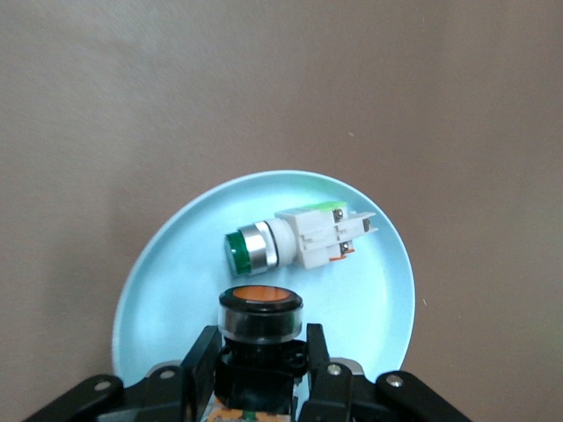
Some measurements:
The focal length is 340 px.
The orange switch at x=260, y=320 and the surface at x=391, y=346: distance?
Estimated: 14.2 centimeters.

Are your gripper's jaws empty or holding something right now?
Holding something

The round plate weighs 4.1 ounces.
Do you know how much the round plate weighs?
4.1 ounces

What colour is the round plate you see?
Light blue

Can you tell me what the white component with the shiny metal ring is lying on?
It is lying on a round plate.

